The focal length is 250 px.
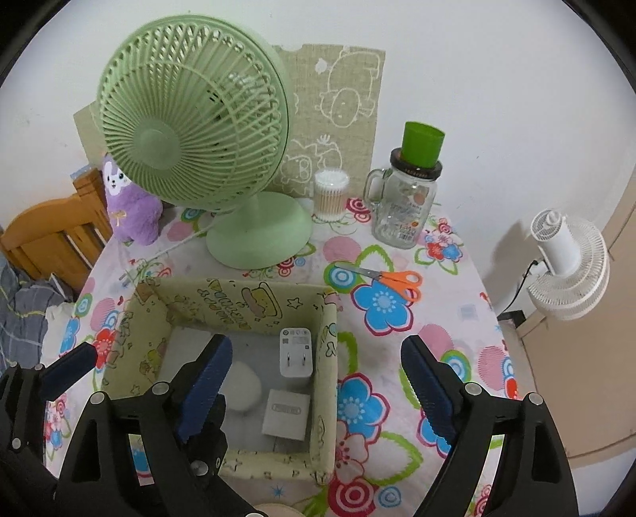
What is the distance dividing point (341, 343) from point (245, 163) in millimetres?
214

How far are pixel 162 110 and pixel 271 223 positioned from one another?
0.251 metres

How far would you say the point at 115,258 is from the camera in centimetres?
35.6

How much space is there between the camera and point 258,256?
0.345 metres

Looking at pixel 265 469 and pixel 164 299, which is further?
pixel 164 299

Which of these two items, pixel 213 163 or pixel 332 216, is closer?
pixel 213 163

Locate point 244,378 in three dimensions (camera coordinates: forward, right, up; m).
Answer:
(0.228, -0.074, -0.109)

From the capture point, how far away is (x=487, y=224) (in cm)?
52.0

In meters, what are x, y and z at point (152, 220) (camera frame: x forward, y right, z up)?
(0.357, -0.291, 0.093)

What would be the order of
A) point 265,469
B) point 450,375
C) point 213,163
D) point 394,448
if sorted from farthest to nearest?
point 394,448
point 213,163
point 265,469
point 450,375

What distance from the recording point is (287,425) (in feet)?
0.614

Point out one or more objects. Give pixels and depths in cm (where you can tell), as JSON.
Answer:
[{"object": "green fan", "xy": [191, 135], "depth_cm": 14.9}, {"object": "glass mug jar", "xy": [406, 211]}, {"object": "small white square box", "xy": [285, 414], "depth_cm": 19.4}, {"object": "white plug adapter", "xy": [295, 350], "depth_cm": 20.5}]

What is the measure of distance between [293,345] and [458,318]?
0.229 meters

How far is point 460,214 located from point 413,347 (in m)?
0.528

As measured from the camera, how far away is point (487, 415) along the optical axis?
0.174ft

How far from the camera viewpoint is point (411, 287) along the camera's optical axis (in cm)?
32.2

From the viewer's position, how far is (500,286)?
76.1cm

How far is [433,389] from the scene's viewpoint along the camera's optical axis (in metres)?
0.076
